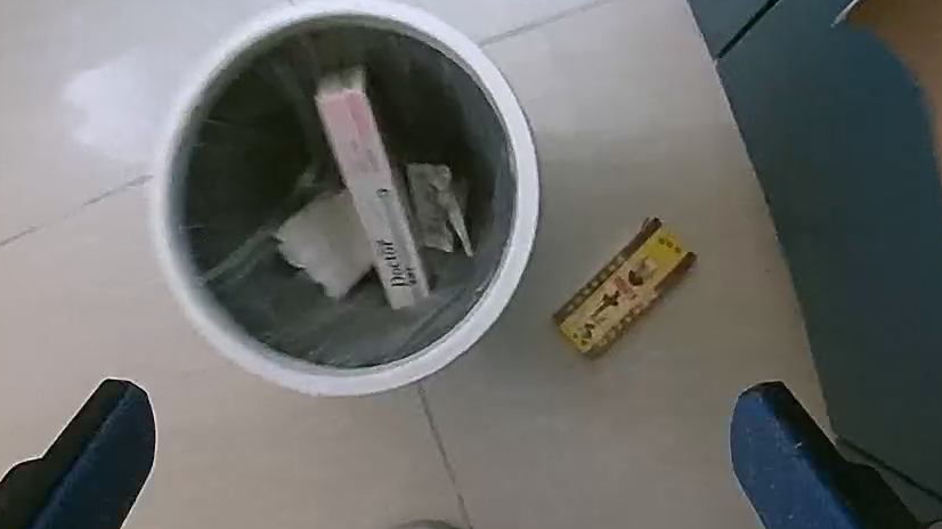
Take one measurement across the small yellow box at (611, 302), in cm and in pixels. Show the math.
Physical size: about 12.0 cm
Opposite edges: (571, 344), (677, 236)
Size in the image = sqrt((677 - 571)^2 + (344 - 236)^2) = 151 px
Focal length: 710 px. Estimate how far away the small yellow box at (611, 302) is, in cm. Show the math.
Depth = focal length * physical size / size in the image = 710 * 12.0 / 151 = 56.4 cm
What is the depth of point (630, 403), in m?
0.532
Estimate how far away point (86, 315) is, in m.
0.588
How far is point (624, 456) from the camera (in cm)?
52.7
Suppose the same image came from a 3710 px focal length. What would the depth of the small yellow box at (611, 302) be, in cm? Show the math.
Depth = focal length * physical size / size in the image = 3710 * 12.0 / 151 = 294.8 cm
